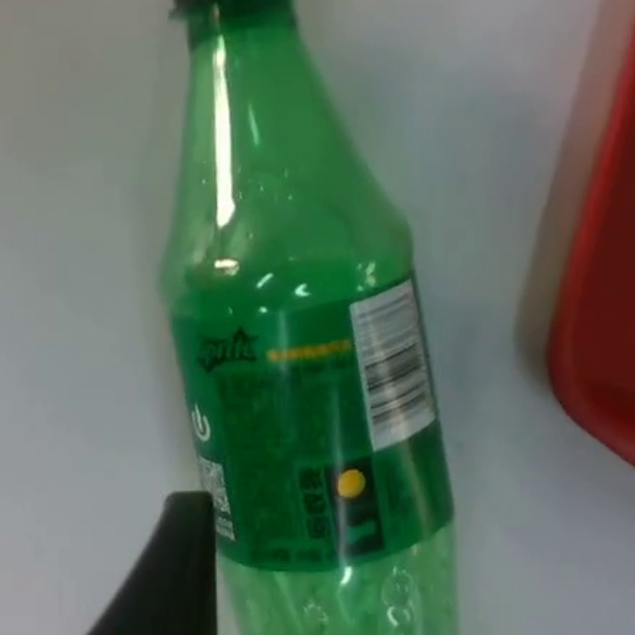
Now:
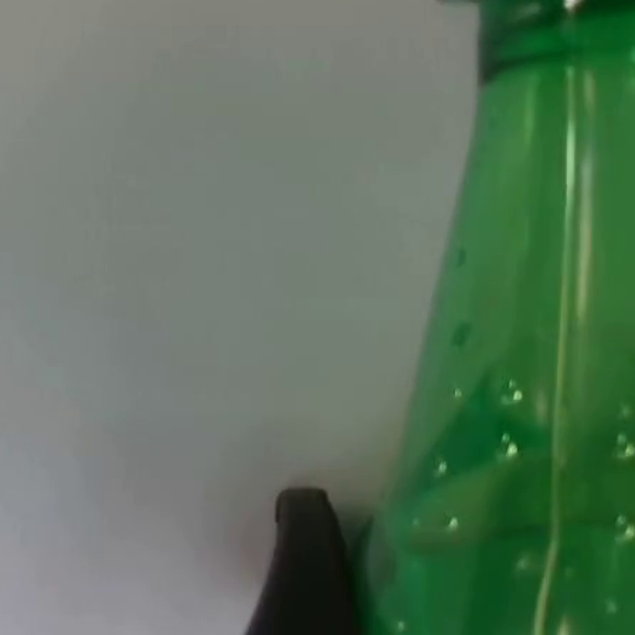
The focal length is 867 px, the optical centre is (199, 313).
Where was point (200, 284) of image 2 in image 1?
[114, 154]
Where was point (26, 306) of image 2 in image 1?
[28, 166]
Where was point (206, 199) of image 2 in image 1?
[115, 111]
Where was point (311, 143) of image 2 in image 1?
[164, 84]
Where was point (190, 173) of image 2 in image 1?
[107, 99]
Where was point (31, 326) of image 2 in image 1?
[31, 176]
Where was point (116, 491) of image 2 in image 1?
[76, 261]
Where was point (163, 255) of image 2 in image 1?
[95, 140]
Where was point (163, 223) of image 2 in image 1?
[95, 123]
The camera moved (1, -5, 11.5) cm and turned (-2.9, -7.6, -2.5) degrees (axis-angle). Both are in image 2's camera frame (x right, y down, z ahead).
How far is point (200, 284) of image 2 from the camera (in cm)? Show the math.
Same point in image 1: (114, 154)
Lens distortion: small
Corrected for the turn = (114, 154) rotated by (2.9, 7.6, 2.5) degrees = (237, 108)
Shift in y = 108 - 284 = -176 px
Pixels from centre = 108 - 313 = -205 px
Depth = (focal length * move down - pixels from centre * move ahead) / shift = (867 * (-5) - (-205) * 11.5) / (-176) = (-4335 - (-2357.5)) / (-176) = -1977.5 / (-176) = 11.2 cm
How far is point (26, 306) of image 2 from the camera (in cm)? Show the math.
Same point in image 1: (28, 166)
Lens distortion: small
Corrected for the turn = (28, 166) rotated by (2.9, 7.6, 2.5) degrees = (151, 118)
Shift in y = 118 - 306 = -188 px
Pixels from centre = 118 - 313 = -195 px
Depth = (focal length * move down - pixels from centre * move ahead) / shift = (867 * (-5) - (-195) * 11.5) / (-188) = (-4335 - (-2242.5)) / (-188) = -2092.5 / (-188) = 11.1 cm
